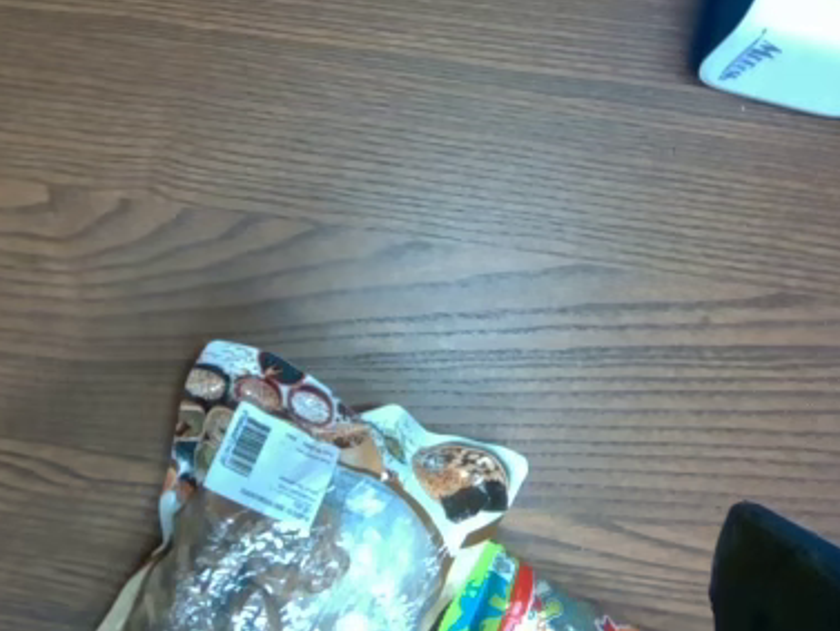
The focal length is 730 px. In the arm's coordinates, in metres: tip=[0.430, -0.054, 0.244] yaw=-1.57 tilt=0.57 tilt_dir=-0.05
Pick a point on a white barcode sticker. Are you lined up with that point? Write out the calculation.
White barcode sticker: at (270, 471)
Where the gripper would land: (304, 421)
Error right in the image ≈ -0.015 m
Error up in the image ≈ -0.021 m
Image right, in the arm's axes = (cos(yaw), sin(yaw)) = (cos(-1.57), sin(-1.57)) = (0.001, -1.000)
Image up, in the arm's axes = (-sin(yaw), cos(yaw)) = (1.000, 0.001)
Move = error right * image right + error up * image up = -0.015 * (0.001, -1.000) + (-0.021) * (1.000, 0.001) = (-0.021, 0.015) m
Goal = tip + move = (0.430, -0.054) + (-0.021, 0.015) = (0.409, -0.039) m
Distance to move = sqrt((-0.021)^2 + 0.015^2) = 0.026 m
Lined up (within 0.02 m)? 0.026 >= 0.02, so no
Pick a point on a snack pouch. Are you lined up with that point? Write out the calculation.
Snack pouch: at (335, 507)
Where the gripper would land: (304, 421)
Error right in the image ≈ 0.013 m
Error up in the image ≈ -0.035 m
Image right, in the arm's axes = (cos(yaw), sin(yaw)) = (cos(-1.57), sin(-1.57)) = (0.001, -1.000)
Image up, in the arm's axes = (-sin(yaw), cos(yaw)) = (1.000, 0.001)
Move = error right * image right + error up * image up = 0.013 * (0.001, -1.000) + (-0.035) * (1.000, 0.001) = (-0.035, -0.013) m
Goal = tip + move = (0.430, -0.054) + (-0.035, -0.013) = (0.395, -0.067) m
Distance to move = sqrt((-0.035)^2 + (-0.013)^2) = 0.037 m
Lined up (within 0.02 m)? 0.037 >= 0.02, so no
